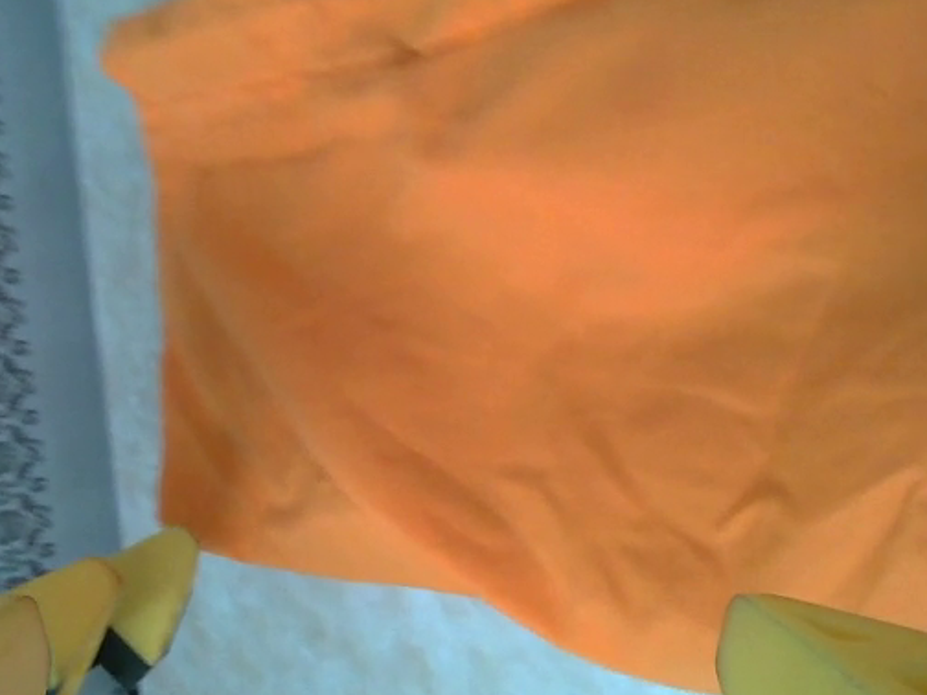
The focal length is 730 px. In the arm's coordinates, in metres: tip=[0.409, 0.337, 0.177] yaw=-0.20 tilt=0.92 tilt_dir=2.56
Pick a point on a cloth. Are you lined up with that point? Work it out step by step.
Cloth: pixel (565, 212)
Where the gripper would land if lowered straight down: (765, 464)
Gap right in the image ≈ -0.058 m
Gap up in the image ≈ 0.059 m
Image right, in the arm's axes = (cos(yaw), sin(yaw)) = (cos(-0.20), sin(-0.20)) = (0.980, -0.199)
Image up, in the arm's axes = (-sin(yaw), cos(yaw)) = (0.199, 0.980)
Move = gap right × image right + gap up × image up = -0.058 × (0.980, -0.199) + 0.059 × (0.199, 0.980) = (-0.045, 0.069) m
New position = tip + move = (0.409, 0.337) + (-0.045, 0.069) = (0.364, 0.406) m
Distance to move = √((-0.045)² + 0.069²) = 0.082 m
Lined up (within 0.02 m)? 0.082 ≥ 0.02, so no
